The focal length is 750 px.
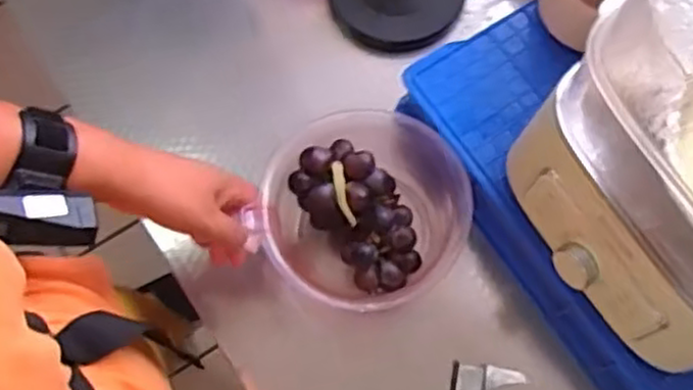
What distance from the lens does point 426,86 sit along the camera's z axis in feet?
2.12

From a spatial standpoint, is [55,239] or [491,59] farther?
[491,59]

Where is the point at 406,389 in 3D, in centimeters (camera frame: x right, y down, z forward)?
(6.0, 19.4, 73.8)

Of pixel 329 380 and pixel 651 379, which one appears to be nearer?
pixel 651 379

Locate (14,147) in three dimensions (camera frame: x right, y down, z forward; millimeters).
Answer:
(-202, -29, 460)

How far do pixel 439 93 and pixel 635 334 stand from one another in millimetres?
252

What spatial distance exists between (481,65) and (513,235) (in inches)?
5.92

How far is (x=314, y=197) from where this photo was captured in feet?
1.99

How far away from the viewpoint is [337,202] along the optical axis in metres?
0.60

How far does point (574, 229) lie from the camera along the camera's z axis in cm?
53.2

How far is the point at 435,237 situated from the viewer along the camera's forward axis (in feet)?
2.21

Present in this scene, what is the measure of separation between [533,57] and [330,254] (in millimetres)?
253

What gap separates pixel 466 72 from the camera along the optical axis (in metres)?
0.65

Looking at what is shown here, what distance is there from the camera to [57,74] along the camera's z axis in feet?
2.71

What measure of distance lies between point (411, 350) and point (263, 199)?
23.0 centimetres

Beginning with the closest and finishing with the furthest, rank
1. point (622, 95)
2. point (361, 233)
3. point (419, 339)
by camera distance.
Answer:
point (622, 95), point (361, 233), point (419, 339)

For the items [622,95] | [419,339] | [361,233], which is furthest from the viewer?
[419,339]

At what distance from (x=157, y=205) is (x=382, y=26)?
32.0 cm

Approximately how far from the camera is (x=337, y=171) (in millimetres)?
604

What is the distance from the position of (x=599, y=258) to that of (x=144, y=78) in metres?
0.52

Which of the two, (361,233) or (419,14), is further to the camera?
(419,14)

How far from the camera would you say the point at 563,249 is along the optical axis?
534 mm

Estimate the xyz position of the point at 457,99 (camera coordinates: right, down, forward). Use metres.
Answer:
(0.096, -0.082, 0.642)
